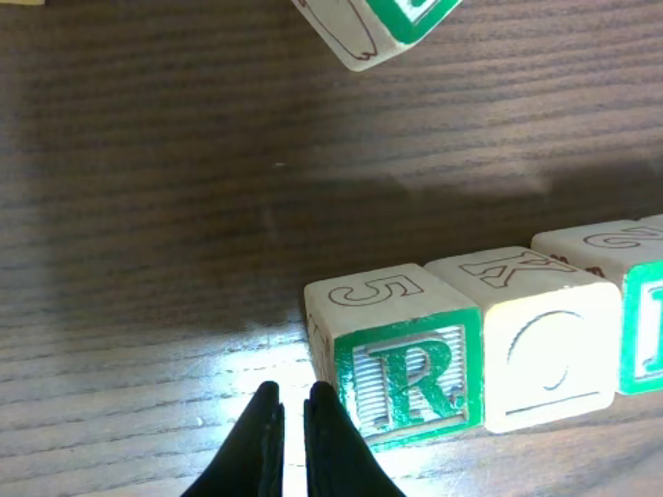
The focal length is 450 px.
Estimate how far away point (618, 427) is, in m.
0.14
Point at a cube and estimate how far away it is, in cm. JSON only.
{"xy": [550, 305], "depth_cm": 8.7}
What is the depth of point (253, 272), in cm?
10.8
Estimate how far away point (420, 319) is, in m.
0.08
